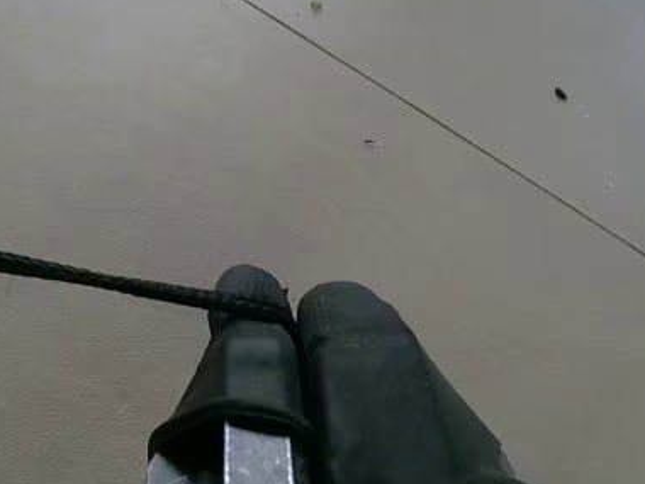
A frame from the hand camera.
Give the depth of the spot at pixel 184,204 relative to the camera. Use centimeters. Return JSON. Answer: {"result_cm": 15}
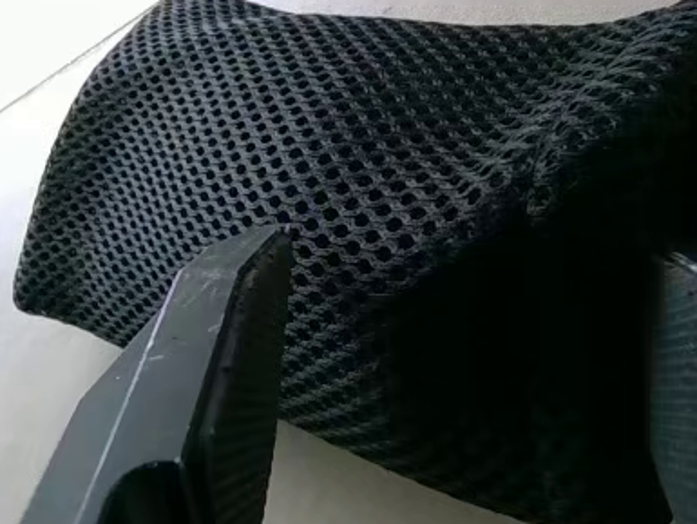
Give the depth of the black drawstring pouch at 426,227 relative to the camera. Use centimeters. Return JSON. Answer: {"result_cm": 10}
